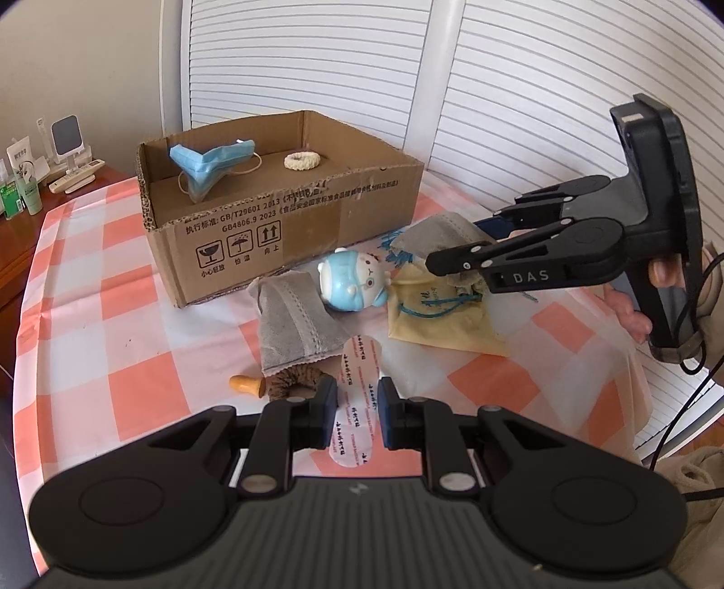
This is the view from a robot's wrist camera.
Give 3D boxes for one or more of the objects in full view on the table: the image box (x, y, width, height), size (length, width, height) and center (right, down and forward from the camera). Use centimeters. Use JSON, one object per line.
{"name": "blue and white toy", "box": [318, 248, 72, 63], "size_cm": [5.1, 3.1, 4.1], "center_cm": [-0.6, -0.4, 25.1]}

